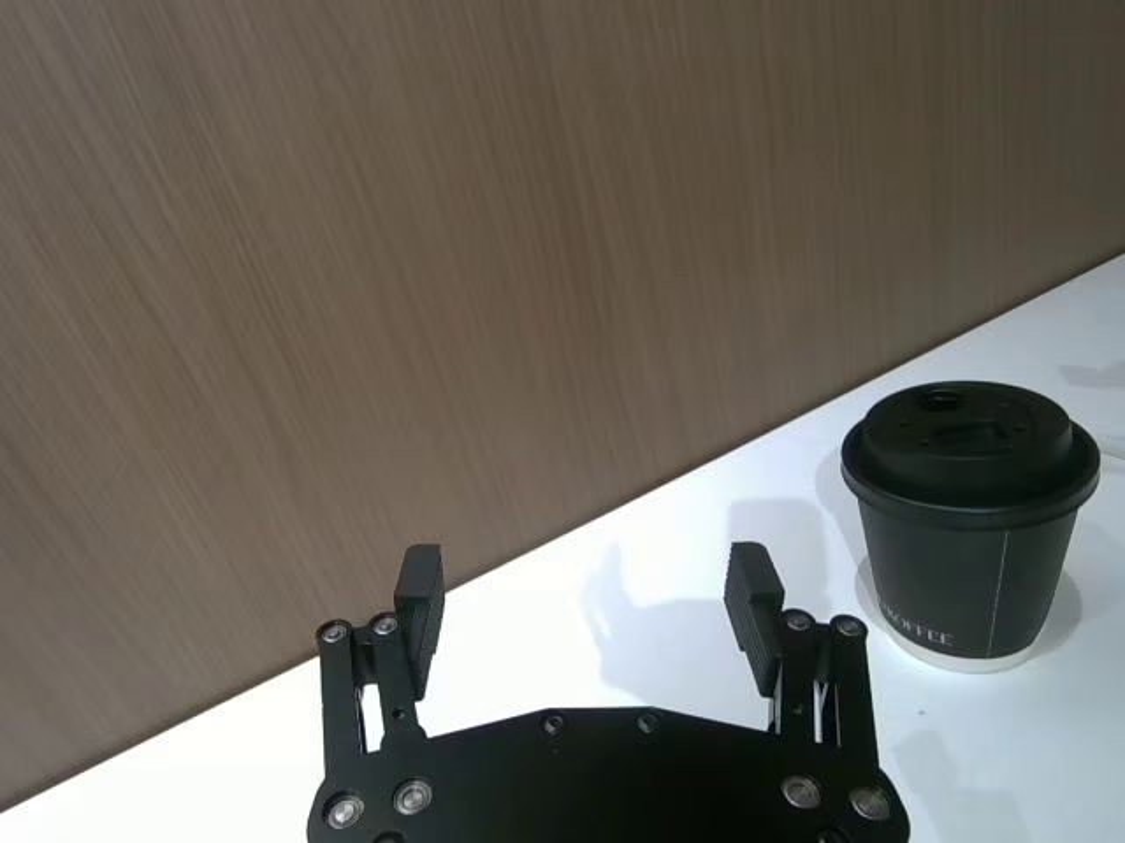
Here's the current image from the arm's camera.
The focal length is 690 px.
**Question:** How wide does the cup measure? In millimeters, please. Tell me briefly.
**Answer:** Looks like 85 mm.

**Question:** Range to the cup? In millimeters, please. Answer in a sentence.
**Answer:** Its depth is about 245 mm.

